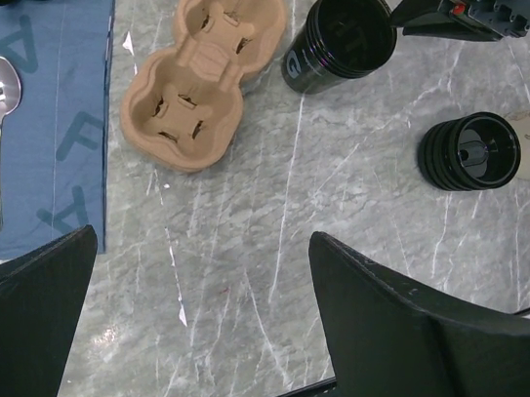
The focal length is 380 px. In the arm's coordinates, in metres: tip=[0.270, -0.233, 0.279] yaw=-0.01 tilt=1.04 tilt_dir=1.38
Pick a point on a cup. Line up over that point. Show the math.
Cup: at (346, 39)
Spot straight below the gripper: (141, 241)
Error right in the image ~ 0.203 m
Error up in the image ~ 0.217 m
Image right, in the arm's axes = (cos(yaw), sin(yaw)) = (cos(-0.01), sin(-0.01)) = (1.000, -0.010)
Image up, in the arm's axes = (-sin(yaw), cos(yaw)) = (0.010, 1.000)
Move = error right * image right + error up * image up = 0.203 * (1.000, -0.010) + 0.217 * (0.010, 1.000) = (0.205, 0.215) m
New position = tip + move = (0.270, -0.233) + (0.205, 0.215) = (0.475, -0.018) m
Length of the move = sqrt(0.205**2 + 0.215**2) = 0.297 m
Lined up to begin with (within 0.02 m)? 0.297 >= 0.02, so no
